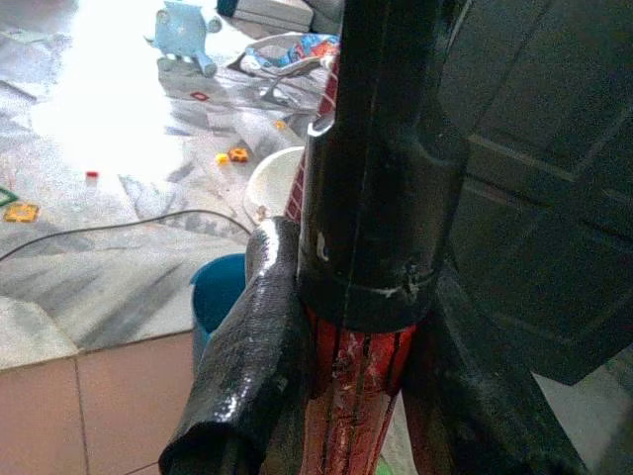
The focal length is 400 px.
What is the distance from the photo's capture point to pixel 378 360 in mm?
69

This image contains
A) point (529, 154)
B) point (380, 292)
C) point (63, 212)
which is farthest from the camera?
point (63, 212)

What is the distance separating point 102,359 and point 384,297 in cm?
95.9

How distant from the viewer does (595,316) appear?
3.520ft

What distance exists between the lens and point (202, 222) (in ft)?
4.186

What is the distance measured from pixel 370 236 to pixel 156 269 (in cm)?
112.0

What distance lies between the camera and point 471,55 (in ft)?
2.475

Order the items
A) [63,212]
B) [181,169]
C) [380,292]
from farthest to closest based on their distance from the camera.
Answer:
[181,169], [63,212], [380,292]

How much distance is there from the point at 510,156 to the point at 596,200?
9.46 inches

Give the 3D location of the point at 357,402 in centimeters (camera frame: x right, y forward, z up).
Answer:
(0.7, 7.5, -3.1)

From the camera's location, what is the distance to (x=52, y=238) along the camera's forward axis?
1049 millimetres

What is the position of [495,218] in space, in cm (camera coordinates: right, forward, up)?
(41.0, 94.3, 4.6)

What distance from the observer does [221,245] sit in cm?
122.1

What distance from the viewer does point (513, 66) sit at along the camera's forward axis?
2.541 ft

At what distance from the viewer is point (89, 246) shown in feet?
3.496

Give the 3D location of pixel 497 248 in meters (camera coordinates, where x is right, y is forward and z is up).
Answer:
(0.434, 0.987, -0.028)

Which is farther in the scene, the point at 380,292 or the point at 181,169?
the point at 181,169

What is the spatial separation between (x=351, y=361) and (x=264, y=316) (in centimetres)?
1.7

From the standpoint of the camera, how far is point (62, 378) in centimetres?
80.6

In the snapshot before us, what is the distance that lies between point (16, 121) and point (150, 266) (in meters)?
0.813

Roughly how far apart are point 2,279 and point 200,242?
0.474 meters

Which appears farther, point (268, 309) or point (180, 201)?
point (180, 201)
